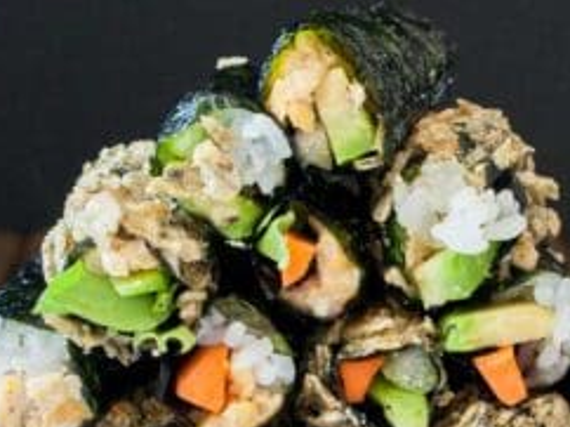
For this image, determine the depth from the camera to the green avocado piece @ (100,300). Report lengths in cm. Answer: 84.3cm
